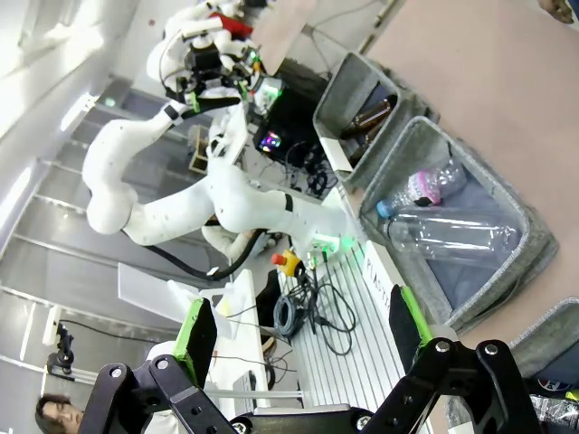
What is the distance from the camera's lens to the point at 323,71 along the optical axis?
94.41 inches

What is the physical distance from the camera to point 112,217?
718 mm

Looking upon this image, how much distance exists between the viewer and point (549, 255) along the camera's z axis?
33.8 centimetres

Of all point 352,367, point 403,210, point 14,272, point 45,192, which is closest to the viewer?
point 403,210

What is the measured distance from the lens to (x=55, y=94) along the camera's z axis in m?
2.56

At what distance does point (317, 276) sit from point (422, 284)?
509mm

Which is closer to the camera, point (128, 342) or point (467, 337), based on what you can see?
point (467, 337)

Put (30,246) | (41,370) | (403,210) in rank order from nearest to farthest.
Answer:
1. (403,210)
2. (41,370)
3. (30,246)

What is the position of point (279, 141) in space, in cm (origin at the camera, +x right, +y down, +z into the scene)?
(-7.6, -59.8, 234.8)

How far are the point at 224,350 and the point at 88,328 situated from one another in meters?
1.83

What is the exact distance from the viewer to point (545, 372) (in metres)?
0.30

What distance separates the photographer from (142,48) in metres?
4.38

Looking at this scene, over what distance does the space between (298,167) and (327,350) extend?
5.437ft

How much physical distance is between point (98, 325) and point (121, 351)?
11.53 inches

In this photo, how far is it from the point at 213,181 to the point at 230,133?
51.71 inches

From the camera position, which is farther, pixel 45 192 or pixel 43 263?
pixel 45 192

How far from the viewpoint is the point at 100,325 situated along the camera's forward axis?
2334mm

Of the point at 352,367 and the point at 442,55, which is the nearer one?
the point at 442,55

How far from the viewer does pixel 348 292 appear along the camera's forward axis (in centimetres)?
87.9

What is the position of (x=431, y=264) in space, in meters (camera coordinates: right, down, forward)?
(0.237, 0.068, 0.520)

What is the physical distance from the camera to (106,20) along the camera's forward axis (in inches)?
118.49

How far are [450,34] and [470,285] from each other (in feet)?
1.77

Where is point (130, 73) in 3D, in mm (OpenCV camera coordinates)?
(-2586, -2451, 4588)
